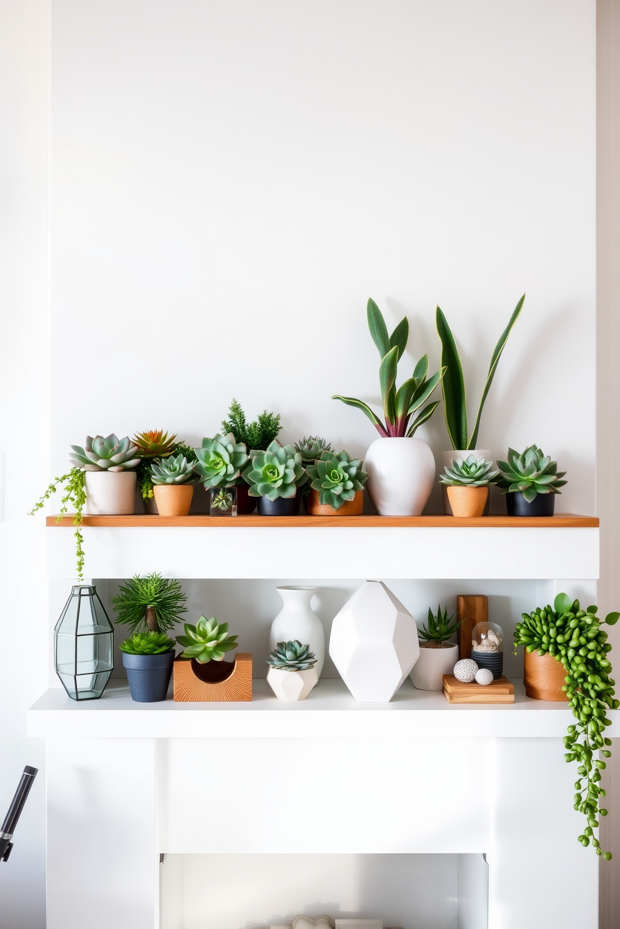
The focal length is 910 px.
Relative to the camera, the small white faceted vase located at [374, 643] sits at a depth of 1.91 m.
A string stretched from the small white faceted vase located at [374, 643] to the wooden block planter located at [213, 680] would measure 0.37 m.
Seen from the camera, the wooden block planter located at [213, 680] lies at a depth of 2.00 m.
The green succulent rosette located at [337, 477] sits 1.93 m from the camera.
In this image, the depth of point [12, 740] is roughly 2.23 m.
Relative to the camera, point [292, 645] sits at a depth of 1.96 m.
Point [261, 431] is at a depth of 2.04 m.
